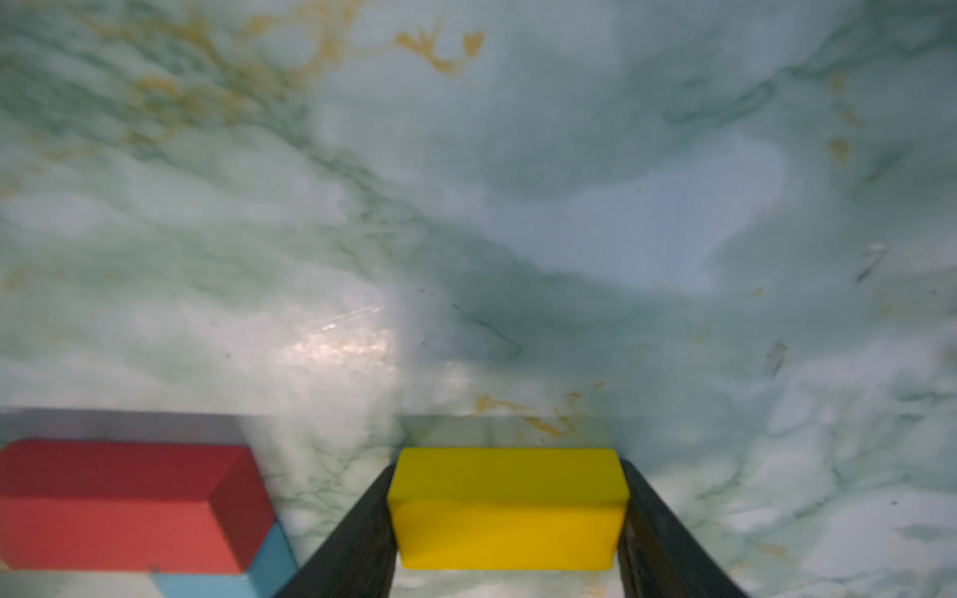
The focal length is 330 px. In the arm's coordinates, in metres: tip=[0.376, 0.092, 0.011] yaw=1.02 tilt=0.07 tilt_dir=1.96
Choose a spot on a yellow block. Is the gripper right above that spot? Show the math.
Yellow block: pixel (507, 507)
Where the gripper would land: (498, 483)
Offset right in the picture ~ 0.001 m
Offset up in the picture ~ 0.009 m (as if seen from straight overhead; perspective puts the point's pixel below the landing spot)
Picture right, in the arm's axes = (cos(yaw), sin(yaw)) = (cos(1.02), sin(1.02)) = (0.523, 0.852)
Picture up, in the arm's axes = (-sin(yaw), cos(yaw)) = (-0.852, 0.523)
Move = offset right * picture right + offset up * picture up = 0.001 * (0.523, 0.852) + 0.009 * (-0.852, 0.523) = (-0.007, 0.006) m
New position = tip + move = (0.376, 0.092) + (-0.007, 0.006) = (0.369, 0.098) m
Distance to move = sqrt((-0.007)**2 + 0.006**2) = 0.009 m
Lined up (within 0.02 m)? 0.009 < 0.02, so yes
